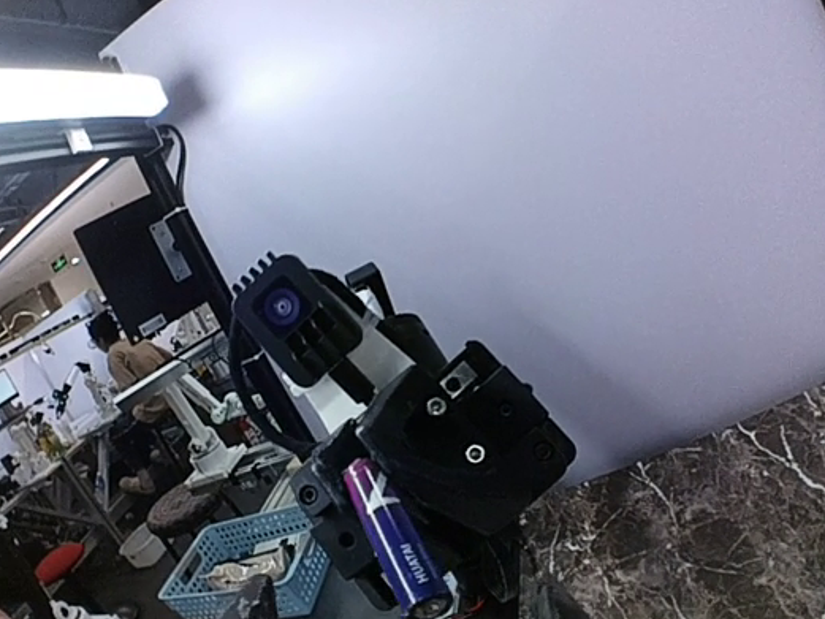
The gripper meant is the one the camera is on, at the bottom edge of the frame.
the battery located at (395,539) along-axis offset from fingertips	0.6 in.
